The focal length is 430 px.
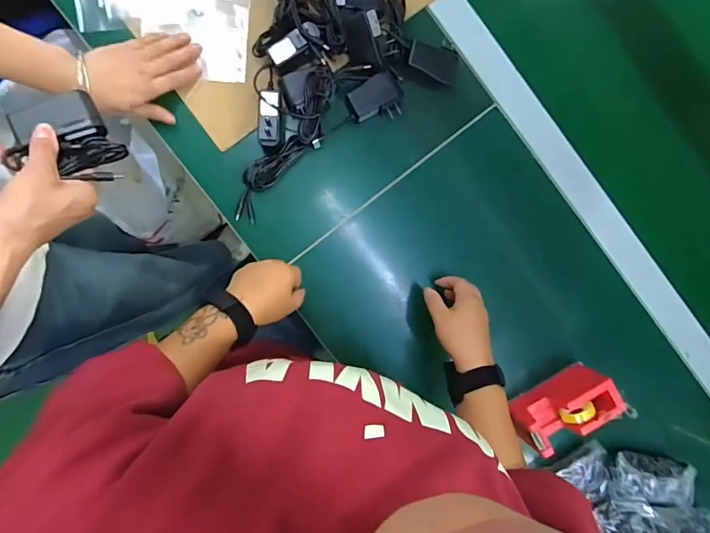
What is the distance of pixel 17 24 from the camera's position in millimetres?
728

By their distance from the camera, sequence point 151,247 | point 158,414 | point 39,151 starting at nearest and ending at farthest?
point 158,414
point 39,151
point 151,247

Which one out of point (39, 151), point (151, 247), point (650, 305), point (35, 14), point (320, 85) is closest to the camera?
point (39, 151)

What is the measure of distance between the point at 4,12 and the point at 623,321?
1112mm

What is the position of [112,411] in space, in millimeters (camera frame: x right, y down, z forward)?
(-142, 85, 255)

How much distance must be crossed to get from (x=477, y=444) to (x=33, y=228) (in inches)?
15.49

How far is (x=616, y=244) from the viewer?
0.621m

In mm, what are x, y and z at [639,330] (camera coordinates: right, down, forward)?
(423, 95, 643)

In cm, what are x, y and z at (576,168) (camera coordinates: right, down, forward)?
(31.7, -14.0, 61.8)

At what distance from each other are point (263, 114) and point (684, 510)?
76.9 centimetres

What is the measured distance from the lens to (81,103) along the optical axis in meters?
0.408

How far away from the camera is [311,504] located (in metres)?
0.220

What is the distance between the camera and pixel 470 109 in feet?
2.026

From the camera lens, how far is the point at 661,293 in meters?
0.621

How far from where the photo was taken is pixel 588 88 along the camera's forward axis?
1.068 meters

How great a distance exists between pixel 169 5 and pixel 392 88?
0.315 meters

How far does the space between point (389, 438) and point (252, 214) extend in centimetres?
38.7

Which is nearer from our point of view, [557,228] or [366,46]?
[366,46]

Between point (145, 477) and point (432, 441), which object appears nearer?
point (145, 477)

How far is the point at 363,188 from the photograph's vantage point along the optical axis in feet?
2.151

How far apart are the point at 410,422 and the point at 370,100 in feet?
1.378

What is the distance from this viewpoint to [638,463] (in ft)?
1.940

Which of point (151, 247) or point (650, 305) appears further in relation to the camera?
point (151, 247)
